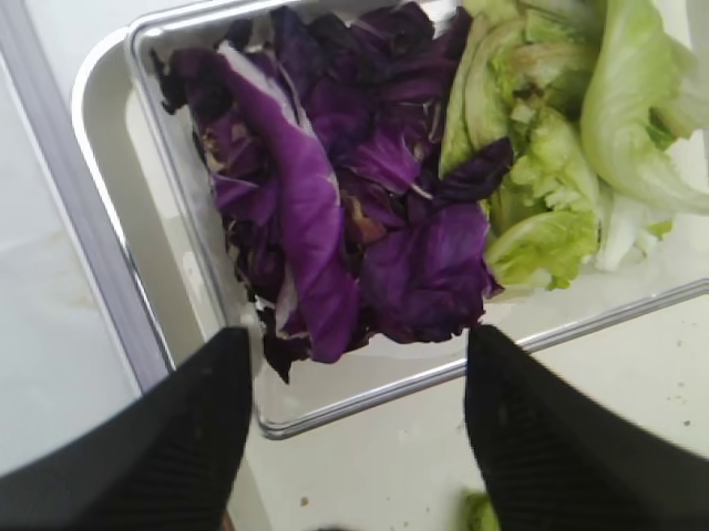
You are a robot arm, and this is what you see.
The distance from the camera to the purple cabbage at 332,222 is 176 millimetres.
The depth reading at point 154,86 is 159 millimetres.
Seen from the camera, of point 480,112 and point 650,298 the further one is point 650,298.
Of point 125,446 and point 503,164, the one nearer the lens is point 125,446.
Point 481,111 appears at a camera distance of 199 millimetres.
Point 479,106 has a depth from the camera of 199 millimetres.
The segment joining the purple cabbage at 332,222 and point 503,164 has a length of 70 millimetres.
